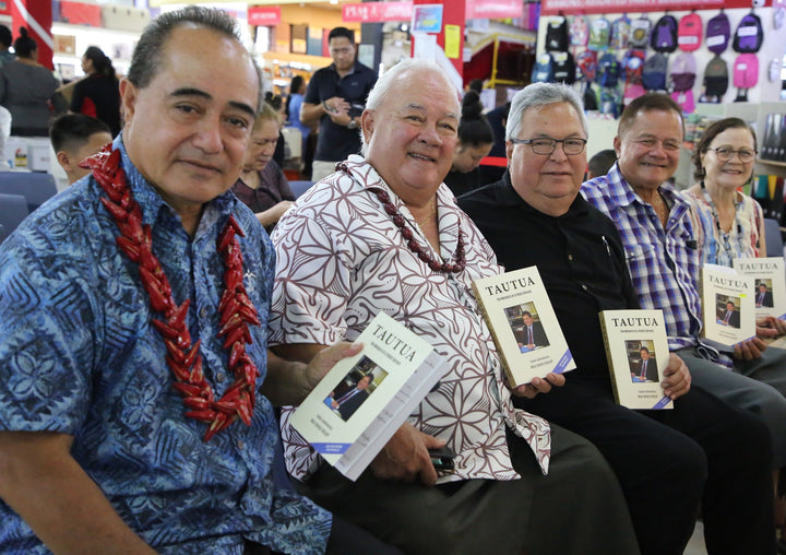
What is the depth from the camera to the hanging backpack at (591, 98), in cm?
968.0
